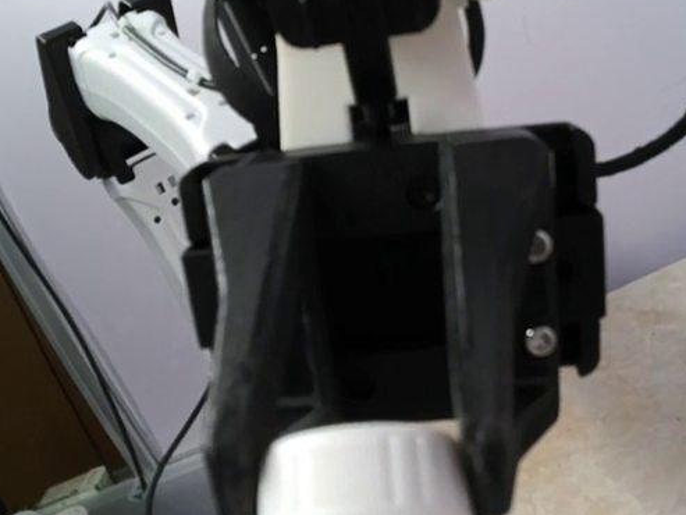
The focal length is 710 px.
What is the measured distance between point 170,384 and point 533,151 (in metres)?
0.729

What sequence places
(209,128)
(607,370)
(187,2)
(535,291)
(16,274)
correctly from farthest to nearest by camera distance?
(16,274) > (187,2) > (607,370) > (209,128) > (535,291)

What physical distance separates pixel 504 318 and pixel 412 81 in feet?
0.255

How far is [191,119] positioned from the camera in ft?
1.119

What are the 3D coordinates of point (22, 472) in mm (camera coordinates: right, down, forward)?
(-500, 332, 1028)

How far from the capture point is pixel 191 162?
341 mm

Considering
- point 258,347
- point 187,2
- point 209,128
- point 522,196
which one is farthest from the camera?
point 187,2

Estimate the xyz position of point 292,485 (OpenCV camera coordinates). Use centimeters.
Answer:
(-0.6, 2.8, 8.6)

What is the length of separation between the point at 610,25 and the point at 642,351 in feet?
1.155

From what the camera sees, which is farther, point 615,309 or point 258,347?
point 615,309

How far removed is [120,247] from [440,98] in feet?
2.130

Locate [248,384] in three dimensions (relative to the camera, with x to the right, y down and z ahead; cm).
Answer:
(-1.4, 1.8, 10.0)

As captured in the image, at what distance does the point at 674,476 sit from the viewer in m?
0.451

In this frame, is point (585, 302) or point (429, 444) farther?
point (585, 302)

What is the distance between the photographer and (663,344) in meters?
0.606

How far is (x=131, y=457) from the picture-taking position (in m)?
0.825

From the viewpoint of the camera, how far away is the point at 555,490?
499 millimetres

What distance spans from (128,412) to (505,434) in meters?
0.791

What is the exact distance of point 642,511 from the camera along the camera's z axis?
437mm

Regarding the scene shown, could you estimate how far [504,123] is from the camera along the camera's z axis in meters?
0.747

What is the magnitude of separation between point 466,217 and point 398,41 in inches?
2.25

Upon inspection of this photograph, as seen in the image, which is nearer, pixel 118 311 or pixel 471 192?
pixel 471 192

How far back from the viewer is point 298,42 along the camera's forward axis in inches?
5.77
